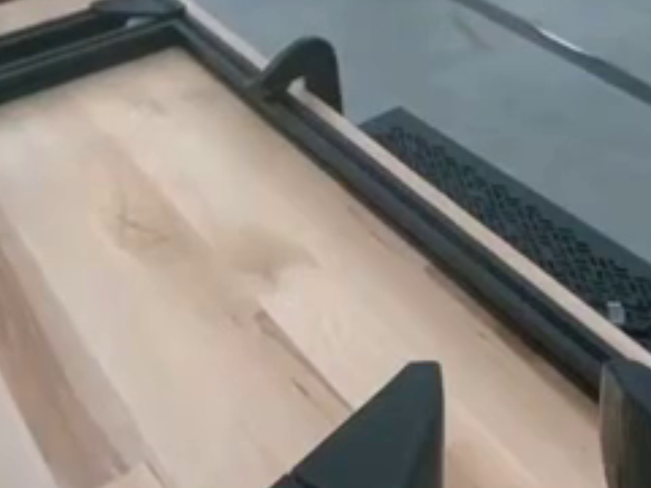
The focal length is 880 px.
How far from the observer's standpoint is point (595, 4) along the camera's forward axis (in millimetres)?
2564

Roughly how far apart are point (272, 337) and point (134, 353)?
0.237 feet

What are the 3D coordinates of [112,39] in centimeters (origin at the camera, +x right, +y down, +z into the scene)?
(-16.7, -16.3, 72.5)

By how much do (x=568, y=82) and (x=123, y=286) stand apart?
1934 millimetres

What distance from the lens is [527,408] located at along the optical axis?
0.418 metres

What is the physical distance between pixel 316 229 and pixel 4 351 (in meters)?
0.183

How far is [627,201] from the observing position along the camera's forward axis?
1845 millimetres

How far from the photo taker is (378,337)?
18.35 inches

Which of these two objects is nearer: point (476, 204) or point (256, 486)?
point (256, 486)

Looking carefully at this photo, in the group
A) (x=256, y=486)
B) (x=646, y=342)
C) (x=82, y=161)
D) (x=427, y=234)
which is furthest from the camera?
(x=646, y=342)

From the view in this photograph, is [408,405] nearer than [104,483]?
Yes

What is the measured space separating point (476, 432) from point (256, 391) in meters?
0.112

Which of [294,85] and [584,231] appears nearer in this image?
[294,85]

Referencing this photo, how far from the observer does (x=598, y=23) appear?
2.474 m

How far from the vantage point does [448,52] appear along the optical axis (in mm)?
2424

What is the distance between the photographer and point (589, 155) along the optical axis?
1992mm

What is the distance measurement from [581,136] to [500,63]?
0.405 meters

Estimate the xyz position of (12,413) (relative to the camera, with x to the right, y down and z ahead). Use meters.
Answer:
(-0.152, 0.084, 0.455)

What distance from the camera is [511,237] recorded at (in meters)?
0.884

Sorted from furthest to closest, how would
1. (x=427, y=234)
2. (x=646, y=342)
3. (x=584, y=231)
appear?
(x=584, y=231), (x=646, y=342), (x=427, y=234)

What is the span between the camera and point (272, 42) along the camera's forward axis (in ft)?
8.445

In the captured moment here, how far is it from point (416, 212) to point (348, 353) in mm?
106

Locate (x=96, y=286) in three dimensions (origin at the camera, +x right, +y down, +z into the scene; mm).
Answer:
(-129, 24, 522)
